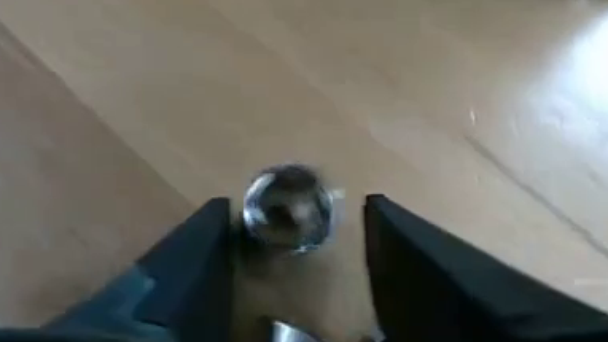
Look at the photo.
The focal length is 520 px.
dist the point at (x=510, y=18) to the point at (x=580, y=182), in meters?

In the real scene, the point at (x=510, y=18) and the point at (x=580, y=182) are separated by 0.053 meters, point to point.

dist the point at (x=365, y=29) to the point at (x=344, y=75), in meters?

In the real scene, the point at (x=365, y=29) and the point at (x=344, y=75) are separated by 0.017 meters, point to point.

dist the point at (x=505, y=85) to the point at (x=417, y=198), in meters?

In the real scene, the point at (x=505, y=85) and the point at (x=417, y=198) are separated by 0.046 meters, point to point.

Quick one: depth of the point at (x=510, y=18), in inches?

The point at (x=510, y=18) sits 6.2 inches from the camera.

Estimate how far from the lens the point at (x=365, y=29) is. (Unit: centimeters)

Measured from the camera, the point at (x=365, y=29) is 14.5 centimeters away.

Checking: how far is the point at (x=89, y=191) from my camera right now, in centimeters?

The range from the camera to the point at (x=89, y=191) is 11.1 centimeters.

